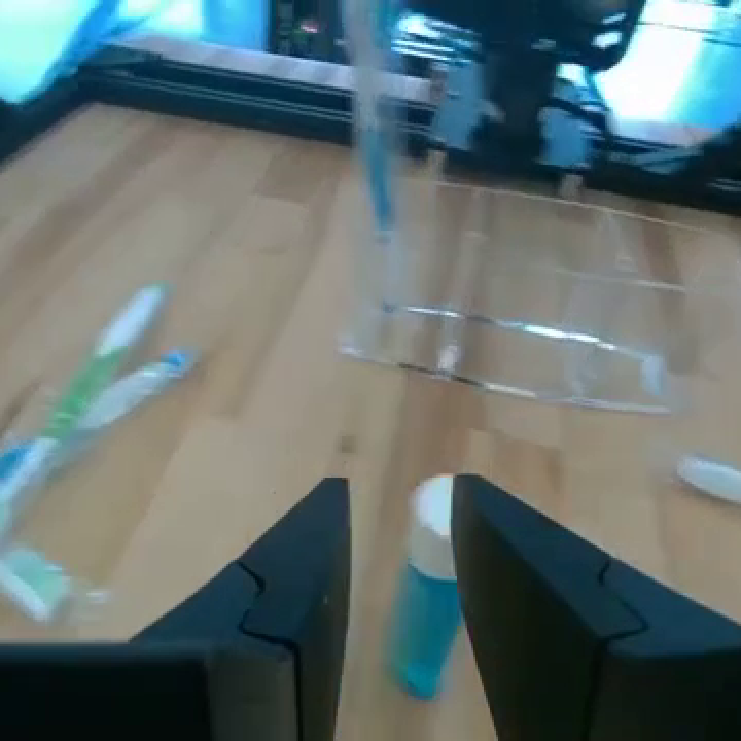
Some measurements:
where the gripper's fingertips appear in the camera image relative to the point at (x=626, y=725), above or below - above
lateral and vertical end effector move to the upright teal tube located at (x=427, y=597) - right by 1.3 cm, then down by 7.2 cm
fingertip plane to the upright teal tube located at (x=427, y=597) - 6.5 cm
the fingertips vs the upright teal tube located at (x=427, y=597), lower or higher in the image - higher
